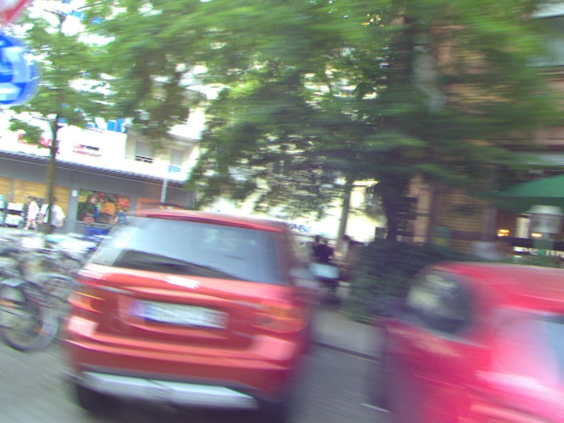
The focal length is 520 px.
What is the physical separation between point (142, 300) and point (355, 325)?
524 centimetres

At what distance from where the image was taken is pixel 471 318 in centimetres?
253

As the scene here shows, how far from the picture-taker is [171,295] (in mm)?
3539

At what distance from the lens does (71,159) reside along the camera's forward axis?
3065cm

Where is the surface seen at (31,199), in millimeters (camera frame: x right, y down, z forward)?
(-12244, -497, 27540)

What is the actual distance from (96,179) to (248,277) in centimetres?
2939

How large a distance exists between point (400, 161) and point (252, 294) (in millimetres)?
4747

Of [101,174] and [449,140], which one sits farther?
[101,174]

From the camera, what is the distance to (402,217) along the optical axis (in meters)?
9.27

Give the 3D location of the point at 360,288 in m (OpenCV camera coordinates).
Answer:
(1.33, 1.25, 8.67)

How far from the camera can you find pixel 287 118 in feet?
22.8

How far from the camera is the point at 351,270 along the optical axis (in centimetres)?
1065

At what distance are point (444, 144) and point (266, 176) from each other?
9.41ft

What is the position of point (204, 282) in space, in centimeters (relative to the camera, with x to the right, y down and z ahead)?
(-52, 47, 363)

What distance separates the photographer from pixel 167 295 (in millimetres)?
3559

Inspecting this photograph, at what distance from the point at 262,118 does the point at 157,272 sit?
10.5ft

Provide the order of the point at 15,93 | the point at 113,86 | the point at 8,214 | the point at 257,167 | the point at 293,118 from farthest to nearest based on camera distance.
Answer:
the point at 8,214 → the point at 257,167 → the point at 113,86 → the point at 293,118 → the point at 15,93

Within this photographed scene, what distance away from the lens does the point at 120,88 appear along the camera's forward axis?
7.74 meters

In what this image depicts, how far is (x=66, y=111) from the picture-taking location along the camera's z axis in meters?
11.7

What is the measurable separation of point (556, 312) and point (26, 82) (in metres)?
4.58

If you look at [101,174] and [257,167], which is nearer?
[257,167]

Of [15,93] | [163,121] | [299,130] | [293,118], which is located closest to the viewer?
[15,93]

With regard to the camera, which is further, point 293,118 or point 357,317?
point 357,317
